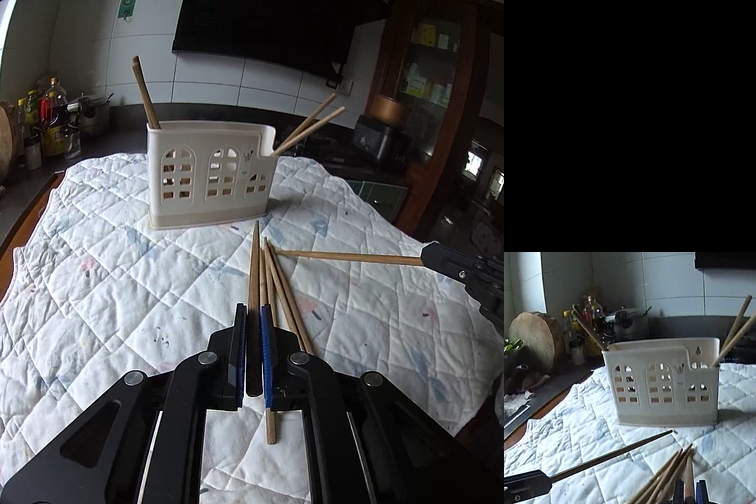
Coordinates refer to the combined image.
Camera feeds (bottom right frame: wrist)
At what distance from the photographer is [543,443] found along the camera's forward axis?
42.4 cm

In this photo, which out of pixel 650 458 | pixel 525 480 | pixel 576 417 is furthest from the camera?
pixel 576 417

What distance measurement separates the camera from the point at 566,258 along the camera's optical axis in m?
1.080

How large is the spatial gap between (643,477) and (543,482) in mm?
154

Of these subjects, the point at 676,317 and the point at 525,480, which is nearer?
the point at 525,480

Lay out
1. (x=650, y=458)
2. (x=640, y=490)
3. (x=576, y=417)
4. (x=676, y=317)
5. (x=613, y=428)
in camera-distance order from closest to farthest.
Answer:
(x=640, y=490), (x=650, y=458), (x=613, y=428), (x=576, y=417), (x=676, y=317)

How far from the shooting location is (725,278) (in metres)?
1.022

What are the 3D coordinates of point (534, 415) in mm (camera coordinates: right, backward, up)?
(-285, -617, -93)

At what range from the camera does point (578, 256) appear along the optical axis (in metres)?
1.157

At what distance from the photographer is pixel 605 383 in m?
0.654

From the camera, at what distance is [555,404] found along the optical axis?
2.021ft

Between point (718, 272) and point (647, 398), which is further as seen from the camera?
point (718, 272)

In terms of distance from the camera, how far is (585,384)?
2.150 ft

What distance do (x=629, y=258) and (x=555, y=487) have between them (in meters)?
1.241

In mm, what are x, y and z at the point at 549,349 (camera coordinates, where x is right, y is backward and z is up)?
(-326, -869, 126)

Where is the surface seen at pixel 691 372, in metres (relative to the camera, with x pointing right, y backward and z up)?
(0.095, -0.345, 0.009)

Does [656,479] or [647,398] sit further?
[647,398]

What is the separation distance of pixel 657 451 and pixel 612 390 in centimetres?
13.7

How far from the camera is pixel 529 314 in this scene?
2.835 ft

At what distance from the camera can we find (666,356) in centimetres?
34.4

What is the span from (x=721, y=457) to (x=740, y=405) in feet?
0.547

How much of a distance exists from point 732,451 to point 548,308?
3.340 ft

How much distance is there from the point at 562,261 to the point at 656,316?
0.622 metres
